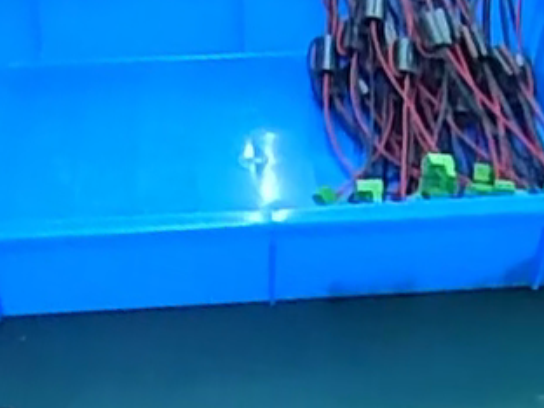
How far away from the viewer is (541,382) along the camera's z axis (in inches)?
21.71

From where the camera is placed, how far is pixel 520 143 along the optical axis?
0.628 meters

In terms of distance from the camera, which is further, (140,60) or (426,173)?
(140,60)

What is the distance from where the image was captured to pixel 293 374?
547 mm

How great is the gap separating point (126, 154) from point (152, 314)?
0.531 feet

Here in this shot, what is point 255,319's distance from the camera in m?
0.580

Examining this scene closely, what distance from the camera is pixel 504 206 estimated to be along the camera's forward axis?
539 mm

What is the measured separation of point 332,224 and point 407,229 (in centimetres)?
3.9

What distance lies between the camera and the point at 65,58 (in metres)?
0.741

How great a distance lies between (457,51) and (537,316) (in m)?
0.179

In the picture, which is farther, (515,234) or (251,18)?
(251,18)

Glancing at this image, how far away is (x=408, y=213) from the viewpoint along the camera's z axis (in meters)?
0.534

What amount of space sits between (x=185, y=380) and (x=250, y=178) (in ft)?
0.504

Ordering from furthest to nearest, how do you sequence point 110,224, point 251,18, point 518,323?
point 251,18 → point 518,323 → point 110,224

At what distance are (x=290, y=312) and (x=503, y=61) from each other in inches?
8.98

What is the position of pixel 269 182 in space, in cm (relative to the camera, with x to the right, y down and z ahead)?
(-0.2, -1.3, 65.6)

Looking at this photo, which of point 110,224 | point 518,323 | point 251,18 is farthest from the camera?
point 251,18

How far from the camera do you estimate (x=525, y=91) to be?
691mm

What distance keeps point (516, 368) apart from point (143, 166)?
10.90 inches

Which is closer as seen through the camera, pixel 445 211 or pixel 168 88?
pixel 445 211

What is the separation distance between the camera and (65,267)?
0.544 m

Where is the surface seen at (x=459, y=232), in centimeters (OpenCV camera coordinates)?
(9.6, 1.5, 54.7)

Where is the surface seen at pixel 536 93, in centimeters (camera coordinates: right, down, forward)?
(17.9, -7.5, 72.1)
